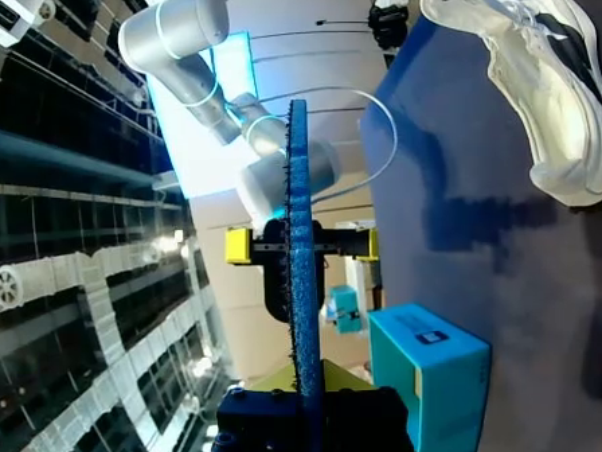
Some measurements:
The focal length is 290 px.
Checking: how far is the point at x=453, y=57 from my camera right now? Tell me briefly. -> 37 cm or so.
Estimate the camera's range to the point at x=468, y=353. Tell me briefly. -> The camera is 37 cm from the point at x=468, y=353.
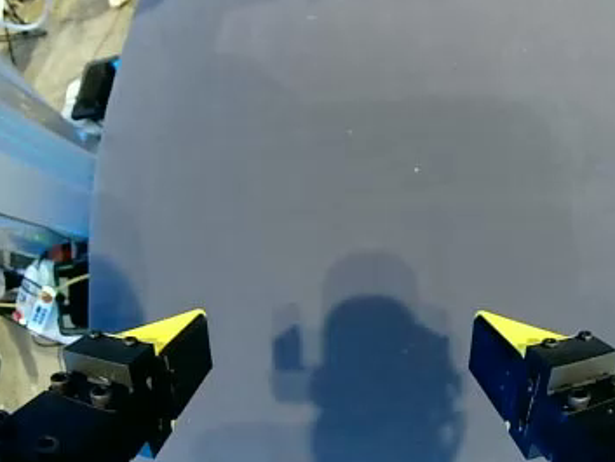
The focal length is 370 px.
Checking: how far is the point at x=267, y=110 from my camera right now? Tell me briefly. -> 30 cm or so.
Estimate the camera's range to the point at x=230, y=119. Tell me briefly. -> The camera is 31 cm from the point at x=230, y=119.
